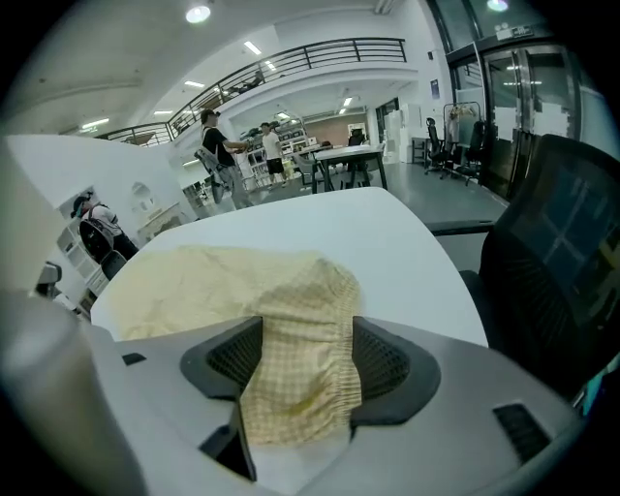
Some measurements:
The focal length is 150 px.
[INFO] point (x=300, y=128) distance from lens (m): 3.51
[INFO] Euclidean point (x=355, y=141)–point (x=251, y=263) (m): 3.59
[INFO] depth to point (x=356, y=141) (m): 2.75
